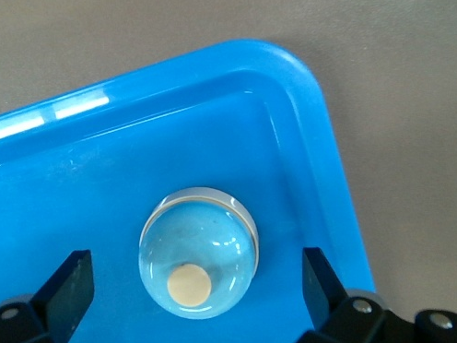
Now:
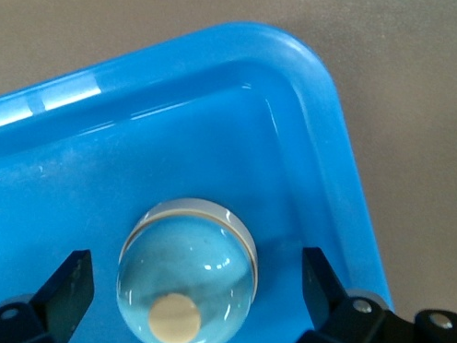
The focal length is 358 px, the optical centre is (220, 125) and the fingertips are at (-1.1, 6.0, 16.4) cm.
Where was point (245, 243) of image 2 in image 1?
[247, 224]
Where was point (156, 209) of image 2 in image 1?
[171, 196]
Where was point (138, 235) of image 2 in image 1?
[157, 218]
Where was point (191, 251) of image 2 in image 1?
[201, 230]
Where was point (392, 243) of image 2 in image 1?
[373, 226]
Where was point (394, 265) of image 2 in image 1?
[375, 244]
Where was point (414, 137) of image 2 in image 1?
[392, 134]
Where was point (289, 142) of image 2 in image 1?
[285, 139]
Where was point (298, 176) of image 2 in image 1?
[293, 168]
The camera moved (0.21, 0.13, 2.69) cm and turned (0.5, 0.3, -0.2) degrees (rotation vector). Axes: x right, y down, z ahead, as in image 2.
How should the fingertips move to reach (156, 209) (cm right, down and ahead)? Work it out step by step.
In image 1: (171, 196)
Lens distortion: small
Without the rotation = (171, 196) rotated by (-0.5, -0.3, 0.2) degrees = (169, 199)
Disparity in x = 169 − 156 = 13 px
Pixels from centre = 169 − 220 = -51 px
Depth = (focal length × move right − pixels from centre × move ahead) ÷ disparity = (358 × 0.21 − (-51) × 2.69) ÷ 13 = (75.18 − (-137.19)) ÷ 13 = 212.37 ÷ 13 = 16.3 cm
Right of the camera = (x − centre x) × depth ÷ focal length = (156 − 220) × 16.3 ÷ 358 = -2.9 cm
Down from the camera = (y − centre y) × depth ÷ focal length = (209 − 125) × 16.3 ÷ 358 = 3.8 cm
Offset = (right, down, depth) − fingertips = (-2.9, 3.8, 16.3) − (-1.1, 6.0, 16.4) = (-1.8, -2.2, -0.1) cm
Between the fingers? no
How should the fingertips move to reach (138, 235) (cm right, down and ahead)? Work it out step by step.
In image 1: (157, 218)
Lens distortion: small
Without the rotation = (157, 218) rotated by (-0.5, -0.3, 0.2) degrees = (155, 221)
Disparity in x = 155 − 138 = 17 px
Pixels from centre = 155 − 220 = -65 px
Depth = (focal length × move right − pixels from centre × move ahead) ÷ disparity = (358 × 0.21 − (-65) × 2.69) ÷ 17 = (75.18 − (-174.85)) ÷ 17 = 250.03 ÷ 17 = 14.7 cm
Right of the camera = (x − centre x) × depth ÷ focal length = (138 − 220) × 14.7 ÷ 358 = -3.4 cm
Down from the camera = (y − centre y) × depth ÷ focal length = (235 − 125) × 14.7 ÷ 358 = 4.5 cm
Offset = (right, down, depth) − fingertips = (-3.4, 4.5, 14.7) − (-1.1, 6.0, 16.4) = (-2.3, -1.5, -1.7) cm
Between the fingers? maybe
